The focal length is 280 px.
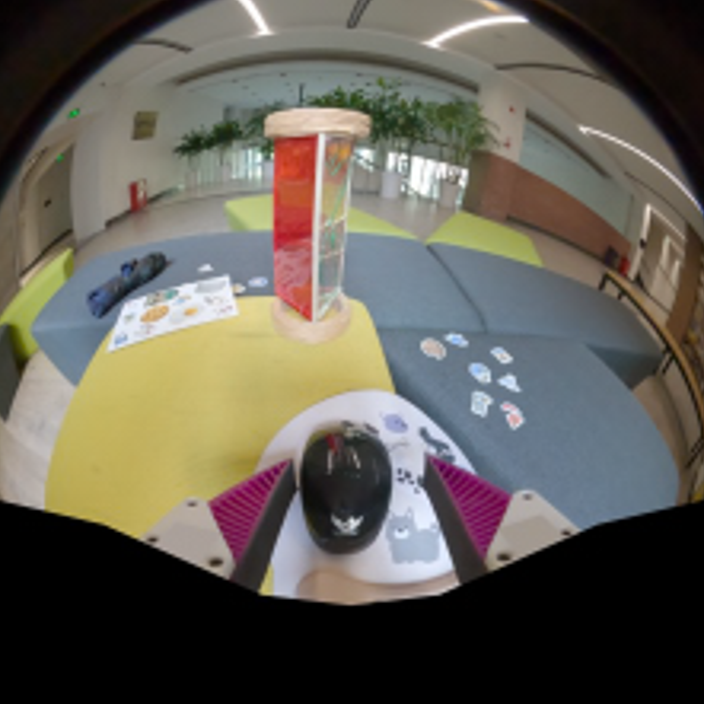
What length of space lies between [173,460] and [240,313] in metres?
0.221

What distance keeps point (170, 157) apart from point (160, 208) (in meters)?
2.086

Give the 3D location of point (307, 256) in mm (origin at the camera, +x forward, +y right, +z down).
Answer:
(265, -44, -95)

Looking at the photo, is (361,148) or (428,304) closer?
(428,304)

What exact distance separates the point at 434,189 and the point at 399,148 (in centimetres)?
96.2

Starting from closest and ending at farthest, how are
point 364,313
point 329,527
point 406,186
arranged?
point 329,527 < point 364,313 < point 406,186

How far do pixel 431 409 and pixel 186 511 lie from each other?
0.300 metres

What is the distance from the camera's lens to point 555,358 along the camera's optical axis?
436 millimetres

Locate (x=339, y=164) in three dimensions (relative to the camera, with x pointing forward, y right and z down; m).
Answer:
(0.222, -0.012, -0.180)

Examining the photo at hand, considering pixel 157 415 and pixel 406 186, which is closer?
pixel 157 415

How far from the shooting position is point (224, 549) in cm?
6.5

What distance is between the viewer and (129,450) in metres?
0.185

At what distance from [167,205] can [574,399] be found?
5.190m

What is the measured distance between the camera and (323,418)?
0.793 feet

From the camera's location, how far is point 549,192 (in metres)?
3.564

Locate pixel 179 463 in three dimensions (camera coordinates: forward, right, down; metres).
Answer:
(0.191, -0.148, 0.096)

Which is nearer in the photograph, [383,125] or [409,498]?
[409,498]

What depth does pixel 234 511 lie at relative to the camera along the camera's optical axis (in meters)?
0.092

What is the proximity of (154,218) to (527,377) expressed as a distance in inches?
166.12

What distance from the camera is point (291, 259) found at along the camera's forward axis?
288 mm

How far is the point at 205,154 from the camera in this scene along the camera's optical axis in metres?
4.174

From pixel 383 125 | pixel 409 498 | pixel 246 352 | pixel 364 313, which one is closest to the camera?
pixel 409 498

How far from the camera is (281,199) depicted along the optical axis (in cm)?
25.3
